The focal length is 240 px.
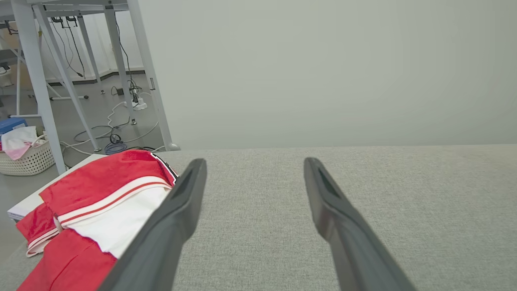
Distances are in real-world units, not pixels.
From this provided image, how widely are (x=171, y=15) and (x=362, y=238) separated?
67.8 cm

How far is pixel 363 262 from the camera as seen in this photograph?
2.49 inches

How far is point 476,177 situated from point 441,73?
0.369 m

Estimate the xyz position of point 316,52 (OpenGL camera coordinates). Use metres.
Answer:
(0.145, 0.233, -0.619)

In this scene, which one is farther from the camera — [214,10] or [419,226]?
[214,10]

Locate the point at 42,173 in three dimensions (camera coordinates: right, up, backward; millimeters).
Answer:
(-1078, -141, -1119)

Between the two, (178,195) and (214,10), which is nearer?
(178,195)

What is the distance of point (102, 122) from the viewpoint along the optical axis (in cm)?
167.2

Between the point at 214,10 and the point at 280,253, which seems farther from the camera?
the point at 214,10

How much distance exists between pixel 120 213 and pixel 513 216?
19.28 inches

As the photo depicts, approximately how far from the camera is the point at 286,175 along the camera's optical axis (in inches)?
15.49

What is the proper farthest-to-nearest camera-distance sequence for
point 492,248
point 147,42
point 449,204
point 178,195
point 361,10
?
point 147,42
point 361,10
point 449,204
point 492,248
point 178,195

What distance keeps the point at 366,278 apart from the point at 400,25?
678mm

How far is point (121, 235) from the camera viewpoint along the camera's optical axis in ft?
0.866

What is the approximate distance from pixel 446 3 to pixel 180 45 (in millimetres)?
633

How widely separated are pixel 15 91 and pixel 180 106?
7.693 ft

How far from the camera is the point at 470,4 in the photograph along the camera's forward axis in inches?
21.52

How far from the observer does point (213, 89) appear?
0.684 metres

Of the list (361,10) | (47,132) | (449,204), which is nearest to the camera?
(449,204)

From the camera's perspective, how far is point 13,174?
3.565 feet

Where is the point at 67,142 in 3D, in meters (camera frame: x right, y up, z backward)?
(-1.174, 0.023, -1.404)

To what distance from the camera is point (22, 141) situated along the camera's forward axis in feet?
3.603

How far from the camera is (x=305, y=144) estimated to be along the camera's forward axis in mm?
751
